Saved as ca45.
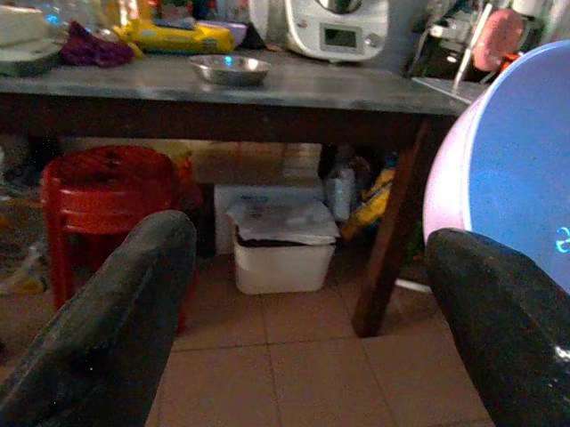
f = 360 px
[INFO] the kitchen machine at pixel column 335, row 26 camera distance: 965mm
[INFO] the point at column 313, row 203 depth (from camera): 1185mm
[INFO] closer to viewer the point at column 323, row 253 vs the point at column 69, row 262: the point at column 69, row 262
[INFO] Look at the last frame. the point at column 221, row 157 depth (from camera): 1146mm
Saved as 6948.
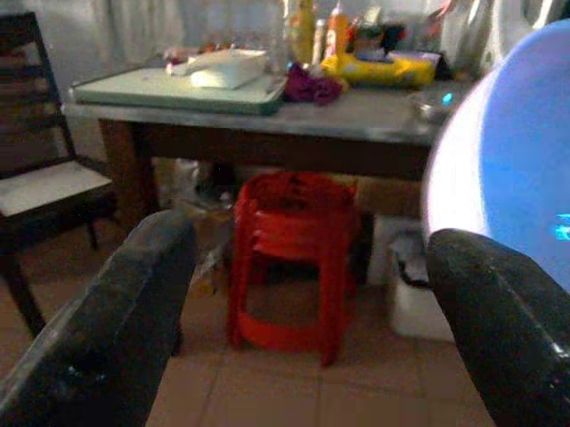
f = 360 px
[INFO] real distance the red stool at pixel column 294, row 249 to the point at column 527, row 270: 797mm
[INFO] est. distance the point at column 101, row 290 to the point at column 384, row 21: 1141mm
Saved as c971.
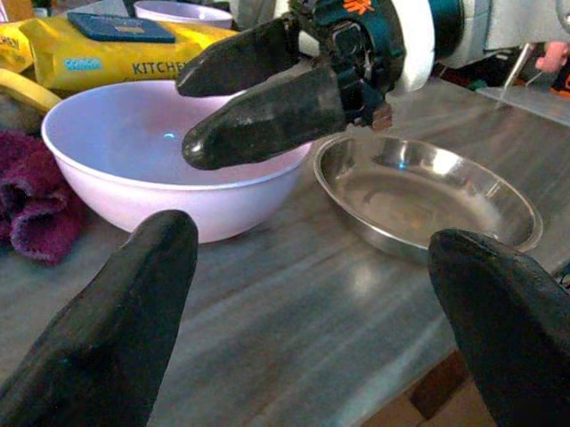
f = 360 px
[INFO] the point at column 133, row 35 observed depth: 359mm
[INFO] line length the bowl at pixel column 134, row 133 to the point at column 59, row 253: 91mm
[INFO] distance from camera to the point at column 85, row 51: 313mm
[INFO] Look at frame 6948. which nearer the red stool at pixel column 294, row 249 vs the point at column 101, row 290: the point at column 101, row 290
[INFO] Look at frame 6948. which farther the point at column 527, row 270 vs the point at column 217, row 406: the point at column 217, row 406
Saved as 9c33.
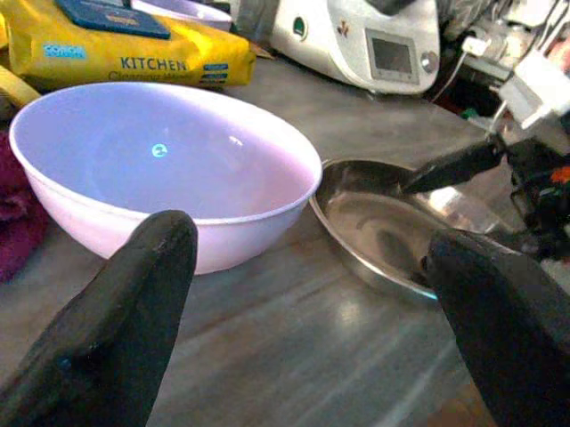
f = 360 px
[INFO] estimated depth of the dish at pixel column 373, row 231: 263mm
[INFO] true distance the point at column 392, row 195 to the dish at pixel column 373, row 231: 59mm
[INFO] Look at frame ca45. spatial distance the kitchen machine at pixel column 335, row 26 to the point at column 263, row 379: 955mm
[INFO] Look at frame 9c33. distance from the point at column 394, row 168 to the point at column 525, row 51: 750mm
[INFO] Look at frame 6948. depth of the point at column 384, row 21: 1013mm
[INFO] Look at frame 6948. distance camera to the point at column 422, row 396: 970mm
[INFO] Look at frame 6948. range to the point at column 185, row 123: 646mm
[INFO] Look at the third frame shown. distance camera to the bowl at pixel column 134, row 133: 237mm
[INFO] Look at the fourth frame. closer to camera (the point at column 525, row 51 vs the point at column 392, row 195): the point at column 392, row 195
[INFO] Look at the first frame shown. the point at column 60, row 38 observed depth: 779mm
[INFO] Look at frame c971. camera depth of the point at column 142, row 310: 66mm
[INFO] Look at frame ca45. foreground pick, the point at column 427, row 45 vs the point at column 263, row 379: the point at column 263, row 379
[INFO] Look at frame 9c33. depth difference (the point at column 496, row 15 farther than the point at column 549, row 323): 781mm
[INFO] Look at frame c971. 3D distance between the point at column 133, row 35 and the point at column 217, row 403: 358mm
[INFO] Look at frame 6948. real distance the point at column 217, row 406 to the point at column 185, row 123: 712mm
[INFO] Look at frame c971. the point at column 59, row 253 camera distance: 187mm
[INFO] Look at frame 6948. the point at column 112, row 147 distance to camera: 693mm
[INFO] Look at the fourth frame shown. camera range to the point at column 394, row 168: 310mm
